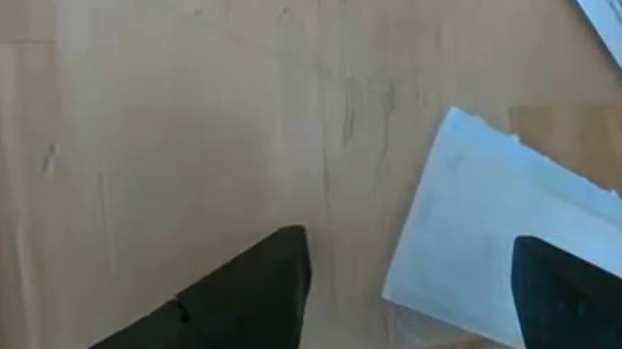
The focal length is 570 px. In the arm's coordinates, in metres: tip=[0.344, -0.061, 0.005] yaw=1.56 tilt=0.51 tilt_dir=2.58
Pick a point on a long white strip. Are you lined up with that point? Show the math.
Long white strip: pixel (498, 195)
Spot straight below the gripper: (398, 257)
Gap right in the picture ≈ 0.022 m
Gap up in the picture ≈ 0.012 m
Picture right, in the arm's axes = (cos(yaw), sin(yaw)) = (cos(1.56), sin(1.56)) = (0.011, 1.000)
Picture up, in the arm's axes = (-sin(yaw), cos(yaw)) = (-1.000, 0.011)
Move = gap right × picture right + gap up × picture up = 0.022 × (0.011, 1.000) + 0.012 × (-1.000, 0.011) = (-0.012, 0.022) m
Target = tip + move = (0.344, -0.061) + (-0.012, 0.022) = (0.332, -0.039) m
Length of the move = √((-0.012)² + 0.022²) = 0.025 m
Lined up (within 0.02 m)? 0.025 ≥ 0.02, so no
